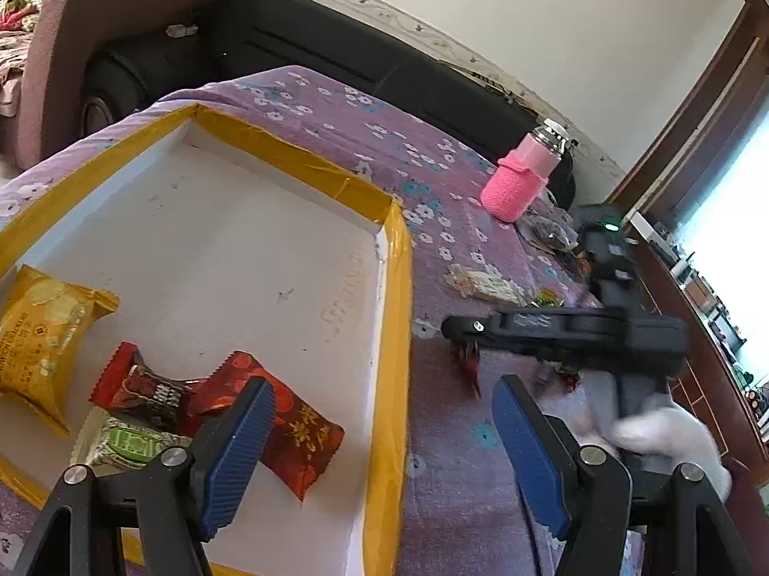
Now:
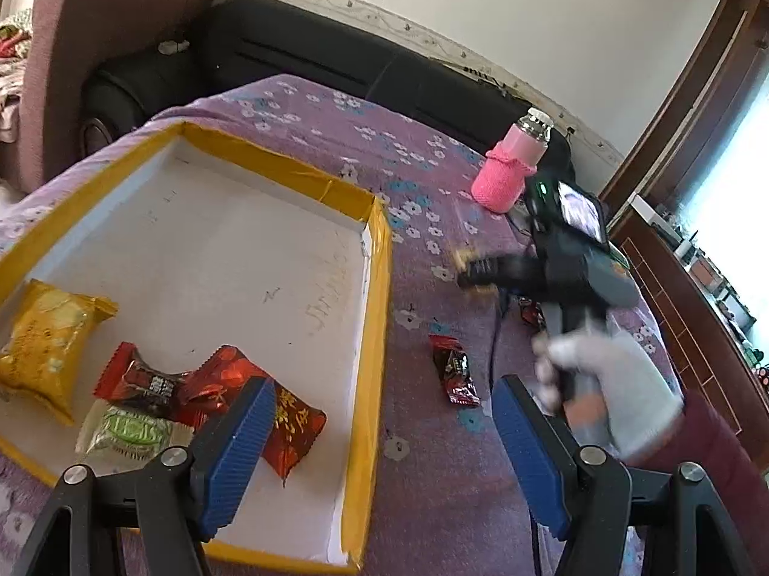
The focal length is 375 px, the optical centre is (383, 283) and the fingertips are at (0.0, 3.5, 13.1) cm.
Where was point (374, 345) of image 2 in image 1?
[395, 356]
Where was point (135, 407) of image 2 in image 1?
[138, 418]
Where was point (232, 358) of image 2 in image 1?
[247, 367]
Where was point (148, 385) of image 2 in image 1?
[152, 394]
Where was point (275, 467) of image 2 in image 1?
[292, 486]
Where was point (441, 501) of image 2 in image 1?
[456, 519]
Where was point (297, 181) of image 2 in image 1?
[311, 176]
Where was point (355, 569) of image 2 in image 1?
out of view
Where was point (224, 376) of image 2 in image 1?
[238, 387]
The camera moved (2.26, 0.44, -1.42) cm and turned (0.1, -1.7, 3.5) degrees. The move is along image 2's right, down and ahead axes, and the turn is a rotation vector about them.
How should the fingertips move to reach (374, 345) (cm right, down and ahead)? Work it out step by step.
Match in image 1: (395, 356)
Lens distortion: small
Without the rotation = (395, 356) rotated by (-0.1, 1.7, -3.5) degrees = (411, 356)
Parallax in x = 411 - 374 = 37 px
Pixels from centre = 411 - 383 = 28 px
Depth = (focal length · move right - pixels from centre · move ahead) / parallax = (375 · 2.26 - 28 · (-1.42)) / 37 = (847.5 - (-39.76)) / 37 = 887.26 / 37 = 24.0 cm
Right of the camera = (x - centre x) · depth / focal length = (374 - 383) · 24.0 / 375 = -0.6 cm
Down from the camera = (y - centre y) · depth / focal length = (345 - 283) · 24.0 / 375 = 4.0 cm
Offset = (right, down, depth) - fingertips = (-0.6, 4.0, 24.0) - (0.0, 3.5, 13.1) = (-0.6, 0.5, 10.9) cm
Is that point where the fingertips would close? no
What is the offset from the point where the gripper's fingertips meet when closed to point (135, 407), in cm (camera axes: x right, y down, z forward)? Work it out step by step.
Match in image 1: (138, 418)
Lens distortion: too large to triangulate
Estimated depth ≈ 14.9 cm
Right of the camera ≈ -12.3 cm
Down from the camera ≈ 6.2 cm
Offset = (right, down, depth) - fingertips = (-12.3, 6.2, 14.9) - (0.0, 3.5, 13.1) = (-12.3, 2.7, 1.8) cm
Is that point where the fingertips would close? no
